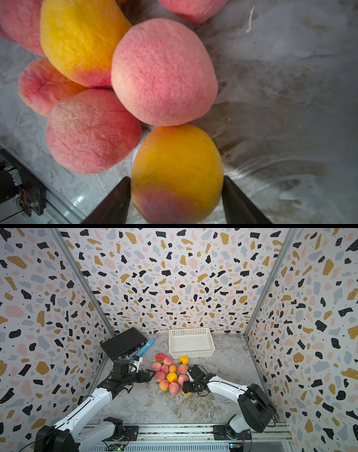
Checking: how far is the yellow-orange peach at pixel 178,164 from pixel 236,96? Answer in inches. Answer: 2.9 in
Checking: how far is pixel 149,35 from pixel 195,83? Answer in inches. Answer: 1.4 in
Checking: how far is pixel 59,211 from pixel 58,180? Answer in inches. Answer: 2.7 in
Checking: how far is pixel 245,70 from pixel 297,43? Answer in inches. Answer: 1.4 in
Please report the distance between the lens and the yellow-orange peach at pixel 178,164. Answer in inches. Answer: 3.0 in
